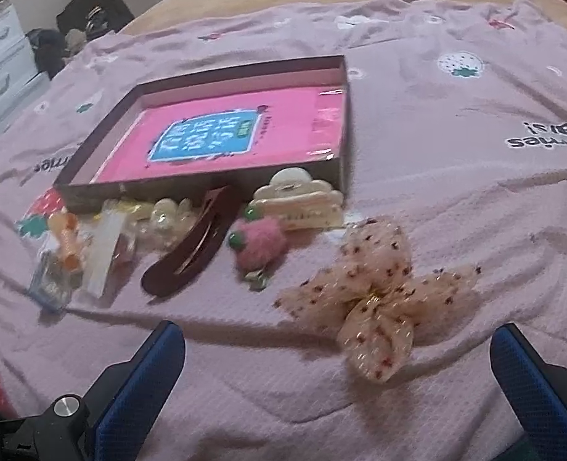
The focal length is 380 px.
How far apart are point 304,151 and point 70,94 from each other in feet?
1.824

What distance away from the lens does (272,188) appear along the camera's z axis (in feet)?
0.939

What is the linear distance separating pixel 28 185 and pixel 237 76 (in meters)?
0.334

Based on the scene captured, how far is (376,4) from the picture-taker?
0.616 metres

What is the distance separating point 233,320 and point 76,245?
6.97 inches

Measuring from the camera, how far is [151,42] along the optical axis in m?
0.736

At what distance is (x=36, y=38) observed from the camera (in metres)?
1.398

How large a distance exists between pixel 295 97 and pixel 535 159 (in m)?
0.285

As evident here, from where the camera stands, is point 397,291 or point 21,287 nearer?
point 397,291

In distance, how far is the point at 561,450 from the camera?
0.055 metres

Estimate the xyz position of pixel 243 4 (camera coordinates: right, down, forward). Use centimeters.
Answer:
(-13.3, -62.7, 92.3)

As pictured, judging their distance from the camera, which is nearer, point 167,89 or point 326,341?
point 326,341

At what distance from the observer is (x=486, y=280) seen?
0.705 ft

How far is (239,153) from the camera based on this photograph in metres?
0.379

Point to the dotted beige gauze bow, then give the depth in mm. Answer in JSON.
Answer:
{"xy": [378, 301], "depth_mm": 202}

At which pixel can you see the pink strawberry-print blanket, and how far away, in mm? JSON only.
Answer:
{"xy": [465, 137], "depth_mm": 324}

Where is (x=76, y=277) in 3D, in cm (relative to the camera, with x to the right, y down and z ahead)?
(-18.3, 4.1, 29.5)

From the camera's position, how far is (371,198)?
297 mm

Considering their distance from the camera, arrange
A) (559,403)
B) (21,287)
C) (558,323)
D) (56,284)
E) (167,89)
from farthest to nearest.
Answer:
(167,89) → (21,287) → (56,284) → (558,323) → (559,403)
